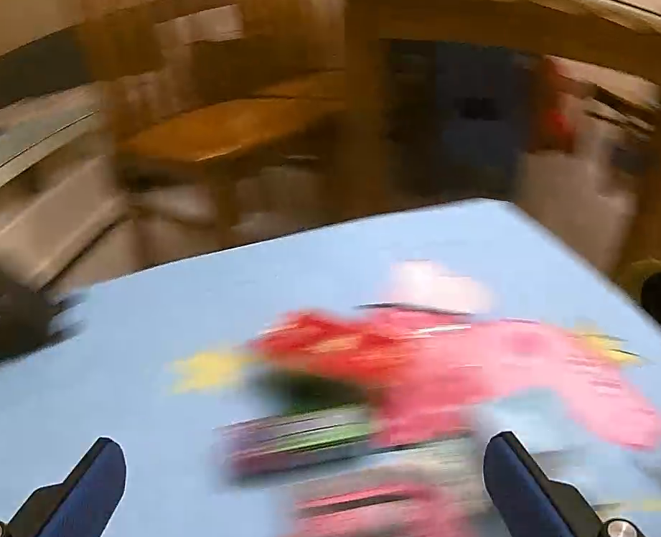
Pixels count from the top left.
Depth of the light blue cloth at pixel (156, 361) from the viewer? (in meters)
~0.303 meters

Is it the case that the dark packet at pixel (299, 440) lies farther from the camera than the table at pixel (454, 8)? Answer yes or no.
no

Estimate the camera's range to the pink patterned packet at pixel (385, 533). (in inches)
~5.9 inches

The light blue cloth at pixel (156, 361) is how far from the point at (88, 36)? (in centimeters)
~89.1 centimeters

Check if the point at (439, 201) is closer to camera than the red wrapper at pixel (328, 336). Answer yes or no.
no

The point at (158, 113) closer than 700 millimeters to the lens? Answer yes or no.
no

